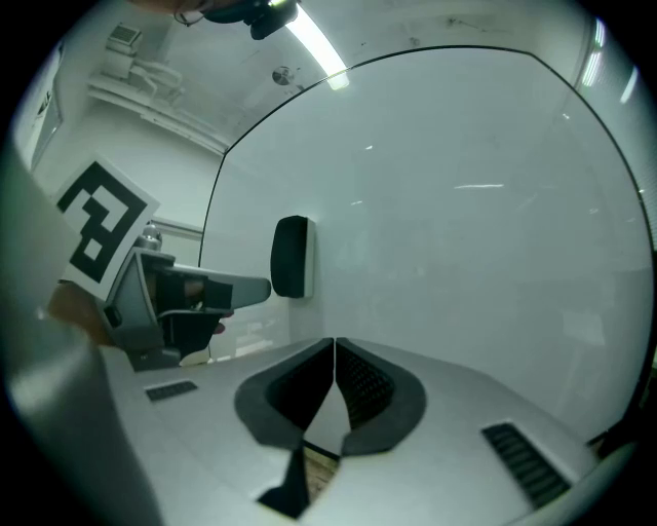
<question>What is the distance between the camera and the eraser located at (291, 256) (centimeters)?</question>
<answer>19.3 cm</answer>
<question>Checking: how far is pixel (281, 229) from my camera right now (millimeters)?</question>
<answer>204 mm</answer>
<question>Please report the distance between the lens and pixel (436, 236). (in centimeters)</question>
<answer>14.0 cm</answer>
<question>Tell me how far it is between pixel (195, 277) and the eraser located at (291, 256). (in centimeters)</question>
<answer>11.3 cm</answer>
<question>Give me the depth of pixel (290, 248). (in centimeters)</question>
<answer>19.5 cm</answer>
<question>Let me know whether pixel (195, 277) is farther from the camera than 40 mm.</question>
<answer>yes</answer>
